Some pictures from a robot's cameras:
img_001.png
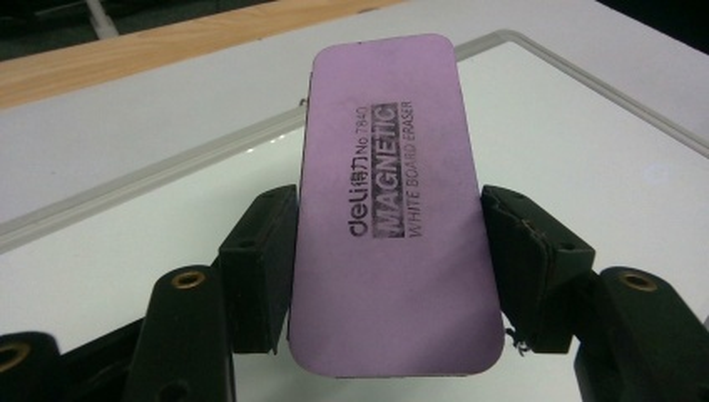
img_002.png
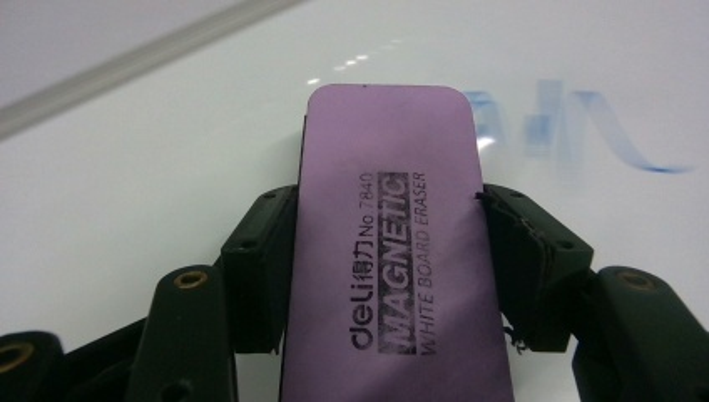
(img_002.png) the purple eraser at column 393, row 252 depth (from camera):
0.082 meters.
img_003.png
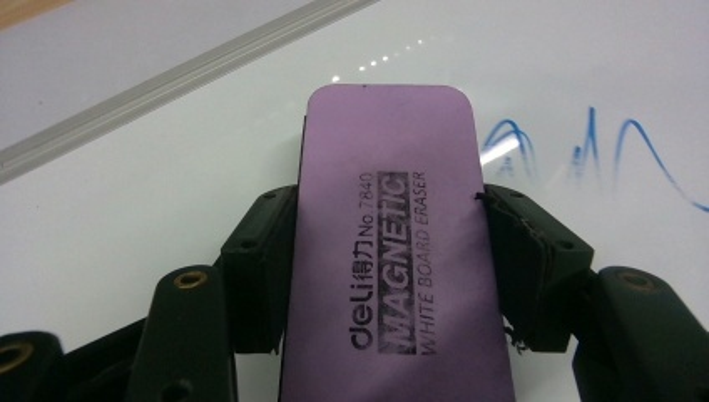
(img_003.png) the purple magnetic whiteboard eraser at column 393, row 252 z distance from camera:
0.082 meters.
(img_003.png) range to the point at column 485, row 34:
0.158 meters.
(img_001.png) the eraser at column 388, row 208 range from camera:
0.092 meters.
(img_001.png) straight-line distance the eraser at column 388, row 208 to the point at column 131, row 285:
0.141 meters.
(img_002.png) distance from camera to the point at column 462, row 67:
0.153 meters.
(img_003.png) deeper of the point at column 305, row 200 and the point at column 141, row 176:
The point at column 141, row 176.
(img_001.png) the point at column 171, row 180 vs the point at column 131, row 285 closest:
The point at column 131, row 285.
